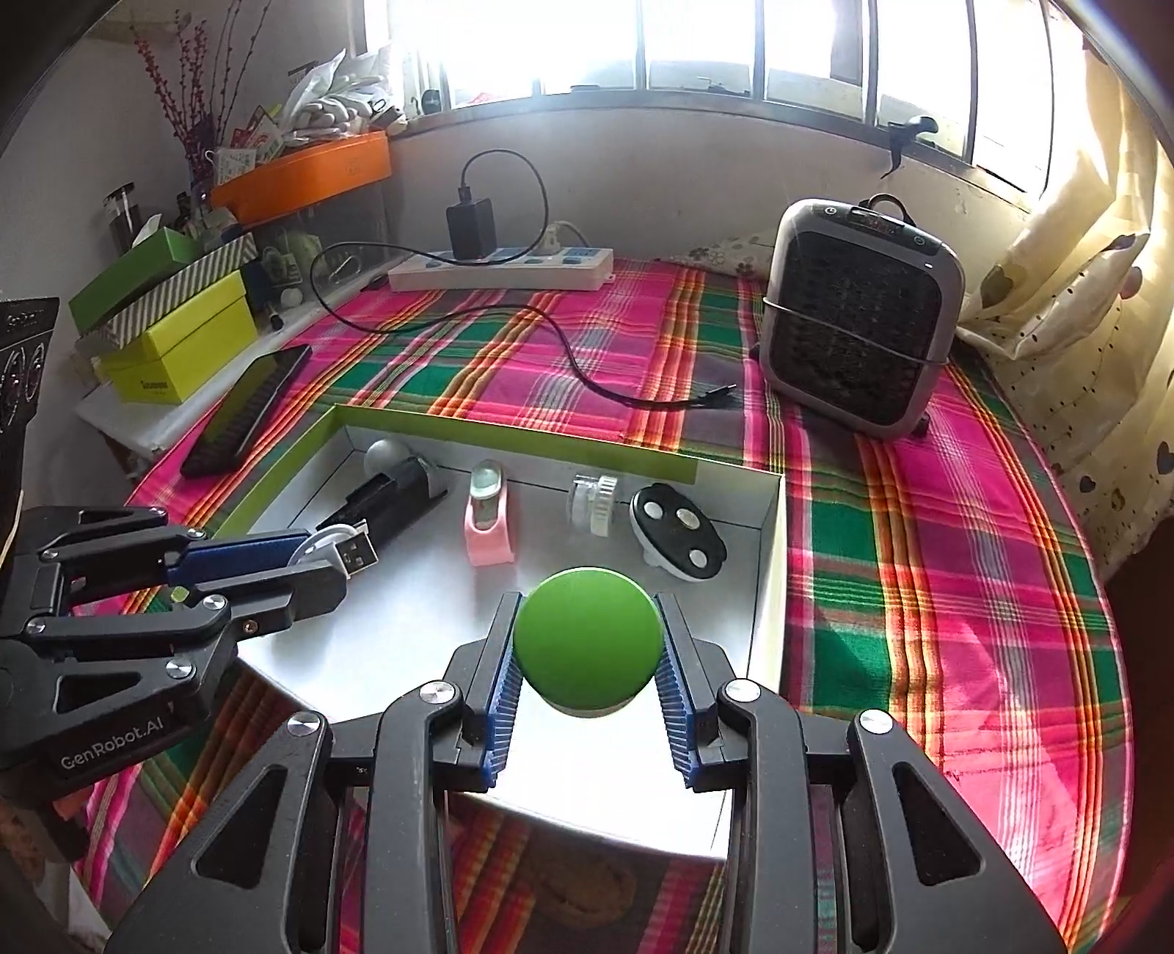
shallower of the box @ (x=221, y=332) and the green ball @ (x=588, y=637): the green ball
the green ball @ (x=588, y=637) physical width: 3.2 cm
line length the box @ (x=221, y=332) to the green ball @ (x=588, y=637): 54.7 cm
